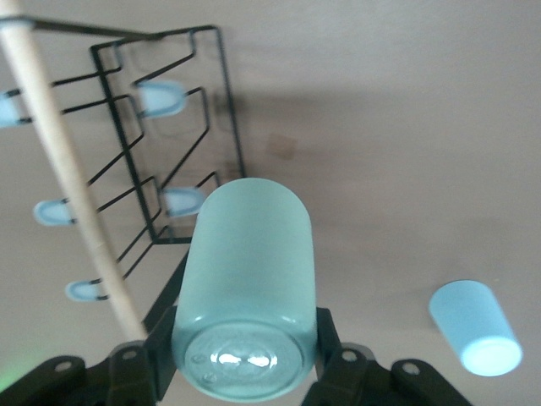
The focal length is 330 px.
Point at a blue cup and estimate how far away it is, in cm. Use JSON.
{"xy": [473, 328], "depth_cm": 34.3}
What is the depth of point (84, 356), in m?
0.533
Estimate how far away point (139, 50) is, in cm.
32.3
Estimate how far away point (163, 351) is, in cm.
13.0
